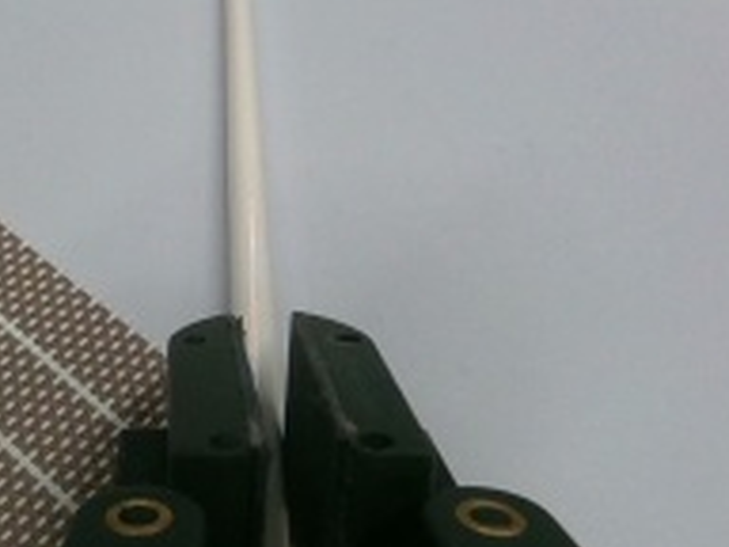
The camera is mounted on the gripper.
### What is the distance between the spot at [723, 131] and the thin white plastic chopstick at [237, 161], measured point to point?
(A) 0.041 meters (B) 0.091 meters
B

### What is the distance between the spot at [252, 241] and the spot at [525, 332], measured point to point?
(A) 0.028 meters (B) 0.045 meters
B

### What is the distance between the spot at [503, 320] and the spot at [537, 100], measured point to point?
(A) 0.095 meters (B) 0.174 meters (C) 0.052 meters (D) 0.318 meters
C

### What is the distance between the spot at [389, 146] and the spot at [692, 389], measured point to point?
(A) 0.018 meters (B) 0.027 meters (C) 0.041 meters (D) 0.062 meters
D

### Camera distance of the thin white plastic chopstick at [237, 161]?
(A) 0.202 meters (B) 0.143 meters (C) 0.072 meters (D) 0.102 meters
B

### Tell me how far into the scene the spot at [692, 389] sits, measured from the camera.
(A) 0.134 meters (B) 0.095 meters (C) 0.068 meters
A

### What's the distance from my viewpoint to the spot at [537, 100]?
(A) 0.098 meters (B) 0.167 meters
B

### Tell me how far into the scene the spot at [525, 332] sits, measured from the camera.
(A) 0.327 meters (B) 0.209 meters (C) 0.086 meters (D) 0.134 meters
D

